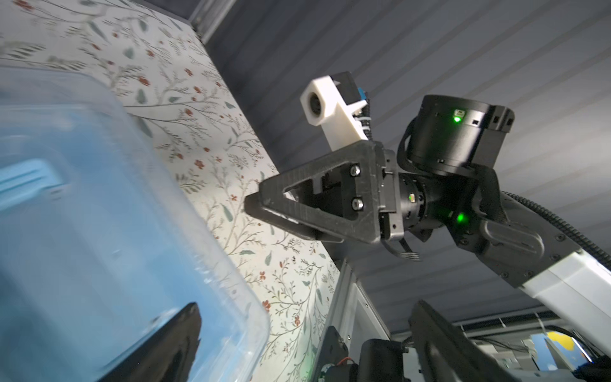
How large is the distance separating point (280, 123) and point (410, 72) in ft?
1.080

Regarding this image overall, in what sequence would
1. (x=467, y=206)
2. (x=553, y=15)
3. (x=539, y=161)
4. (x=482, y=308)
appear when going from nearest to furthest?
(x=467, y=206) < (x=553, y=15) < (x=539, y=161) < (x=482, y=308)

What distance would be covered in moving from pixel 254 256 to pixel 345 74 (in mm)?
301

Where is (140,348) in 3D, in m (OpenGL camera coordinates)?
(-0.053, -0.047, -0.068)

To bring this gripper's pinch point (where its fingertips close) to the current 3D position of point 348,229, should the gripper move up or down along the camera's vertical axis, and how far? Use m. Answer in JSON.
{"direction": "up", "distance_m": 0.028}

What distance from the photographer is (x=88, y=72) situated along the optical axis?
0.937 ft

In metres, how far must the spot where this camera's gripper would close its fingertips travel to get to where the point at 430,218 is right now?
0.172

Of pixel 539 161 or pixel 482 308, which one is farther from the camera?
pixel 482 308

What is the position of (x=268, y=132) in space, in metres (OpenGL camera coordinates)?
(-0.108, 0.157, -0.613)

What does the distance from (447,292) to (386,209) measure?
57.8 cm

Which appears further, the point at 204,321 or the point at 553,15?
the point at 553,15

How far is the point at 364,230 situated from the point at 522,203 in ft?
0.618

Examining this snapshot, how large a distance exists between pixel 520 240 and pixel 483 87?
369mm

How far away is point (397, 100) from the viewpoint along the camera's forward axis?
0.473 m

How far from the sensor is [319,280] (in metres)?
0.497

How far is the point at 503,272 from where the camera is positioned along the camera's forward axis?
7.65 inches

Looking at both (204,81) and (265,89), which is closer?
(204,81)

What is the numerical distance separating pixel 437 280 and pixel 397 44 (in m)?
0.544

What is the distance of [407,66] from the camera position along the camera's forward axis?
449 millimetres

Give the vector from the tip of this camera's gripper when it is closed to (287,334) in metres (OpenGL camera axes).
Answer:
(-0.030, -0.175, -0.268)

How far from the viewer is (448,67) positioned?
0.425 meters

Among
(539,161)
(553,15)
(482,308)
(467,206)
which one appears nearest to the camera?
(467,206)

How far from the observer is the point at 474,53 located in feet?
1.329

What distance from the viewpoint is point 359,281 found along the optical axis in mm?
652

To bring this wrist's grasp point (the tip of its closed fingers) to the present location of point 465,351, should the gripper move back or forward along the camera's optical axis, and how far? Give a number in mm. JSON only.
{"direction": "back", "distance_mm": 28}

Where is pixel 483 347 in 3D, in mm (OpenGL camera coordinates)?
(451, -370, -543)

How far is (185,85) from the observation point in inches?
16.56
